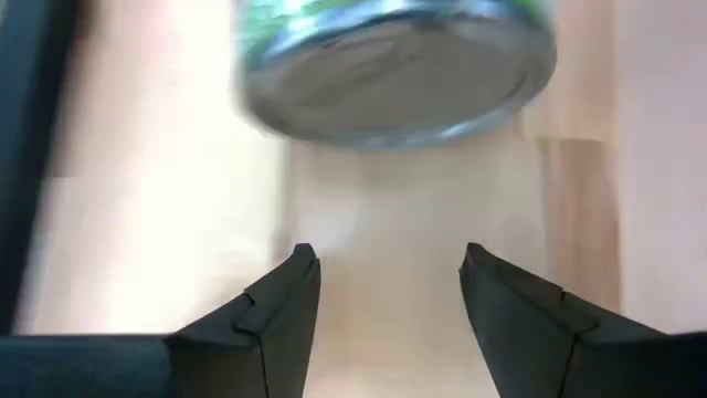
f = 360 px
Determine whether pixel 9,137 or pixel 288,287 is closer to the camera. -> pixel 288,287
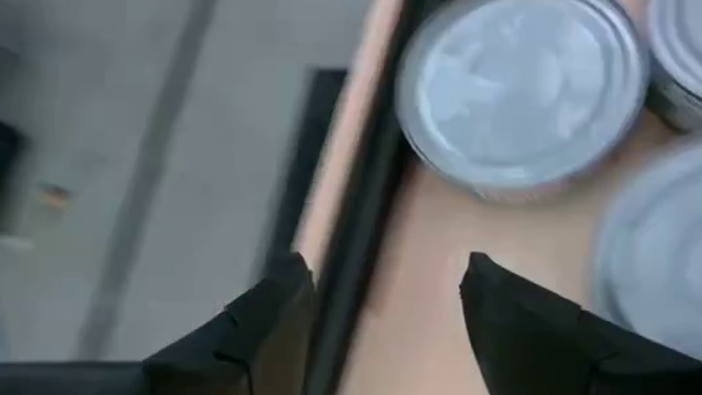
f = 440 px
Determine whether pixel 436,202 or pixel 516,390 is closer to the camera. -> pixel 516,390
